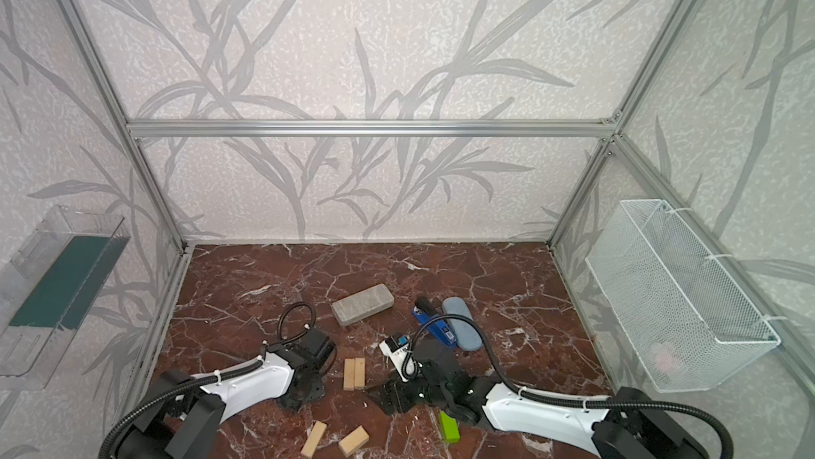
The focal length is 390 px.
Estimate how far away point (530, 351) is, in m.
1.003
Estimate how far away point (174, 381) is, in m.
0.484
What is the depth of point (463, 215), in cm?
122.0
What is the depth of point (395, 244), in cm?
124.5
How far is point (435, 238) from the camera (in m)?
1.287
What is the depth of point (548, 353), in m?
0.995
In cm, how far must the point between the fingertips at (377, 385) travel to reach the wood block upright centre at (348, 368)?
11.4
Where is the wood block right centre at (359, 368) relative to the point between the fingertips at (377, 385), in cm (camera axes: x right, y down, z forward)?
-3.8, -1.4, 9.7
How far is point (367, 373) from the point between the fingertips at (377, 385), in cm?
10.0
